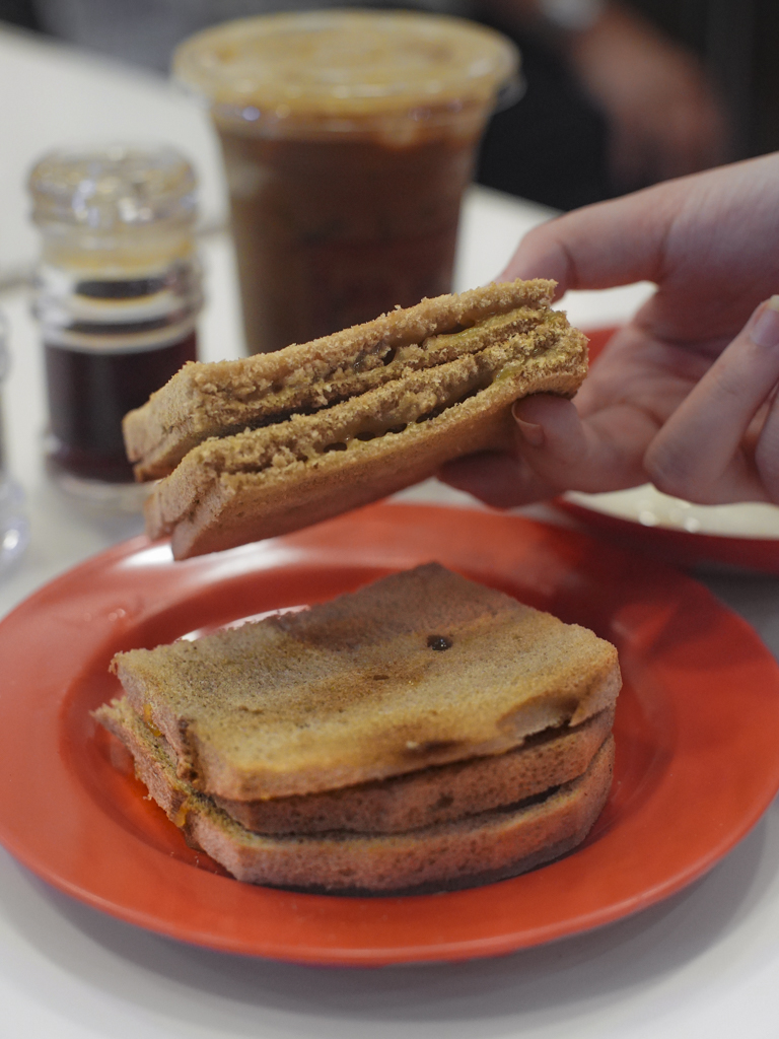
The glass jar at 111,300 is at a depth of 43.5 centimeters.
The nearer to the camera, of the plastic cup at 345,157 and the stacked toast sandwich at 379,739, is the stacked toast sandwich.
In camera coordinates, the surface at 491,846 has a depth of 31.0 centimeters.
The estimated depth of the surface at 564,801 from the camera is 31.5 centimeters.
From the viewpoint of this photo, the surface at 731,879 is 31.9 centimeters away.
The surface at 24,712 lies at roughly 34.0 centimeters from the camera.
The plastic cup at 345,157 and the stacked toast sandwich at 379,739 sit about 20.6 centimeters from each other.
